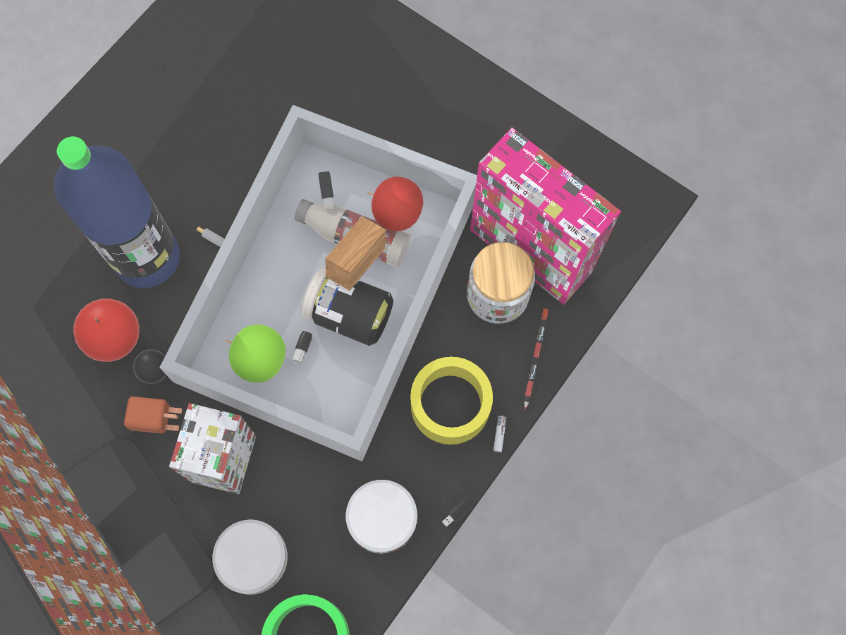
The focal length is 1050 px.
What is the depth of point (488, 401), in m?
1.266
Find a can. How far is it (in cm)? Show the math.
Pixel: (249, 557)
Edges: (233, 590), (266, 523)
Span in the image = √((266 − 233)² + (590 − 523)²) = 75 px
Actual span ≈ 8.4 cm
Depth = focal length × actual span / span in the image = 1050 × 8.4 / 75 = 117.6 cm
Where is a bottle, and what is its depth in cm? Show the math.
Pixel: (115, 212)
Edges: (83, 234), (143, 186)
Span in the image = √((143 − 83)² + (234 − 186)²) = 77 px
Actual span ≈ 8.8 cm
Depth = focal length × actual span / span in the image = 1050 × 8.8 / 77 = 120.0 cm
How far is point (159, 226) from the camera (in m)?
1.263
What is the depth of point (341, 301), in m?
1.275
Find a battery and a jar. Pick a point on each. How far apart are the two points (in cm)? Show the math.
Battery: pixel (500, 434), depth ≈ 129.2 cm
Jar: pixel (347, 308), depth ≈ 127.4 cm
Gap in the image plane ≈ 24.3 cm
Depth gap = 129.2 − 127.4 = 1.8 cm
Total distance = √(gap in the image plane² + depth gap²) = √(24.3² + 1.8²) = 24.4 cm
